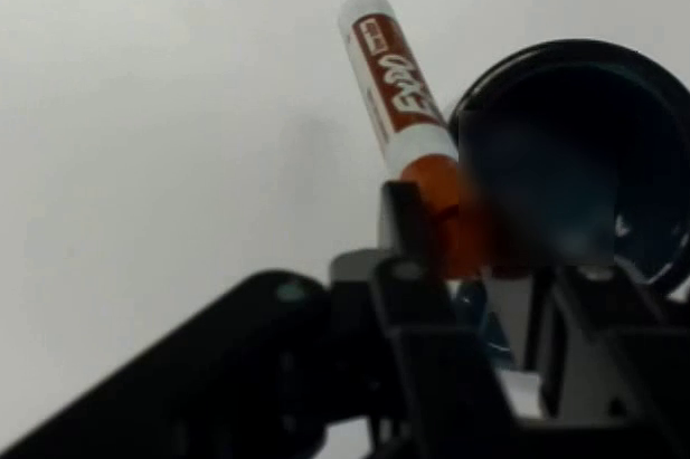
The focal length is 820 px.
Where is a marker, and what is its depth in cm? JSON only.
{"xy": [390, 76], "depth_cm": 20.8}
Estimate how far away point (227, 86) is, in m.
0.395
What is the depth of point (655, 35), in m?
0.389
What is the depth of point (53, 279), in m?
0.397
